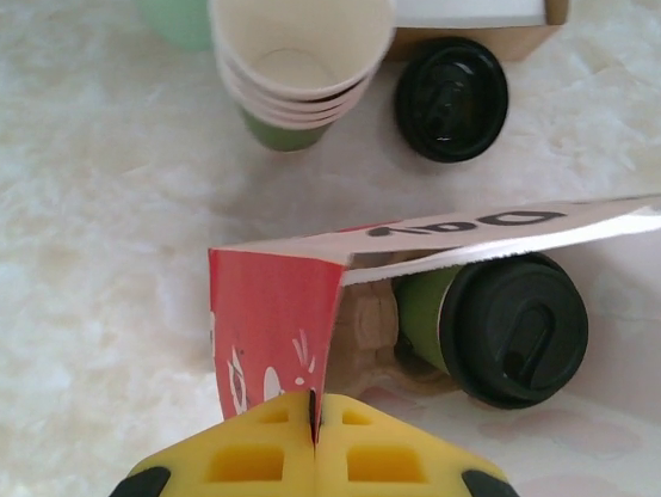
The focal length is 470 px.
Relative to the camera, the point at (x=147, y=235) sits at a depth of 35.3 cm.
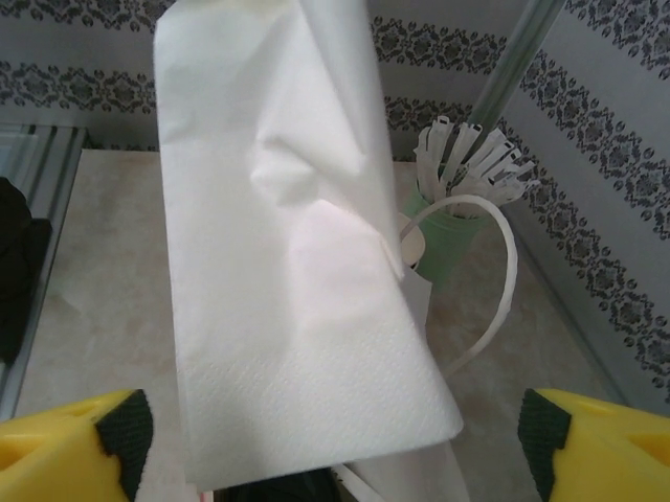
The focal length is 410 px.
Relative to the camera, the point at (x=320, y=25) sits at a depth of 11.4 cm.
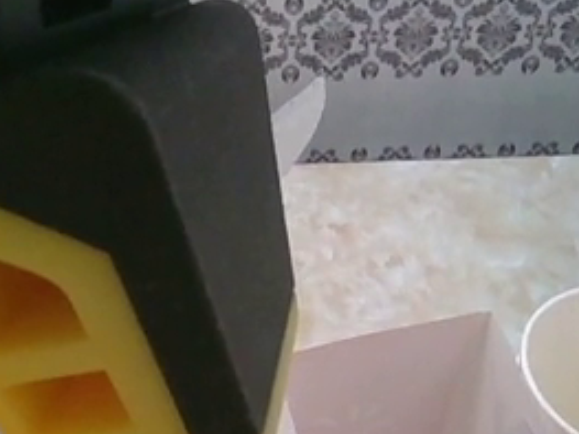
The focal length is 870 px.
Relative to the camera, the point at (x=137, y=40) sits at a depth of 6.6 cm.
